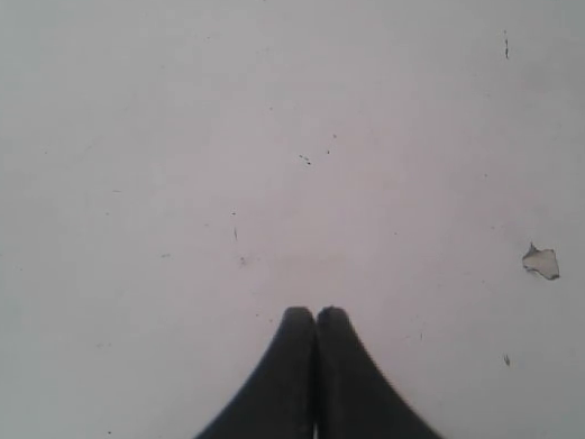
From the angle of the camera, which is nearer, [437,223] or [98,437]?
[98,437]

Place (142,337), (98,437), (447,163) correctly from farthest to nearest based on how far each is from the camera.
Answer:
(447,163) → (142,337) → (98,437)

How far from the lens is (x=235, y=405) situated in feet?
0.264

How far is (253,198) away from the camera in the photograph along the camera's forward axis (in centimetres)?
29.6

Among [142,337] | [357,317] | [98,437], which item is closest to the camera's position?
[98,437]

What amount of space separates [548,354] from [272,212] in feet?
0.500

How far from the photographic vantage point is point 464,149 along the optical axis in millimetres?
353

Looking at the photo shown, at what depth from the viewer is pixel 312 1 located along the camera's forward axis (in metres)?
0.434

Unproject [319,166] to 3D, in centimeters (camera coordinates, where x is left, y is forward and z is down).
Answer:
(-1.6, 32.0, -3.1)

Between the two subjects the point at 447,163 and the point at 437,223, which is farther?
the point at 447,163

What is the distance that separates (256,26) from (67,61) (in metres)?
0.133

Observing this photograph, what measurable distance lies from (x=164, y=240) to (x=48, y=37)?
6.81 inches

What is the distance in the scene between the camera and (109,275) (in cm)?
25.3

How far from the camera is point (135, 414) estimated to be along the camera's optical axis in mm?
218

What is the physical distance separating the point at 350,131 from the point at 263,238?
0.104m

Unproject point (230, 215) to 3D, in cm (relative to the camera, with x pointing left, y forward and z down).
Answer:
(3.2, 28.6, -0.2)

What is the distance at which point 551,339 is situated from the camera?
10.74 inches

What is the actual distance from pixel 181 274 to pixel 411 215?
0.131 meters

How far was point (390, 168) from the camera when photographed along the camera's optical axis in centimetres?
33.0

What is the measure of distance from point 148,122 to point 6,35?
113mm

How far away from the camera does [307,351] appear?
0.314 feet

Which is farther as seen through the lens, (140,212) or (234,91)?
(234,91)

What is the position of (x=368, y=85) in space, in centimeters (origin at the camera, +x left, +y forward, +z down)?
(-5.3, 37.8, -9.2)
